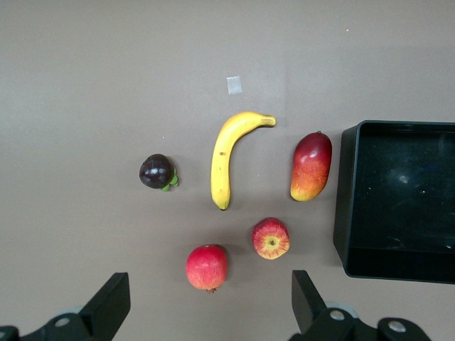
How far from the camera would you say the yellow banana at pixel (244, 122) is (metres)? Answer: About 0.471 m.
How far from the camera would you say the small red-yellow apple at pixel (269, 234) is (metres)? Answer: About 0.467 m.
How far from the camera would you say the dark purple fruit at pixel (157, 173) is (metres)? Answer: About 0.473 m.
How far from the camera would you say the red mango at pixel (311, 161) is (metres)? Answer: About 0.446 m.
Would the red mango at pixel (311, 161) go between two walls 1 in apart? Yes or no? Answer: No.
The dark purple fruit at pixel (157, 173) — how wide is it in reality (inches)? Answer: About 2.4 in.
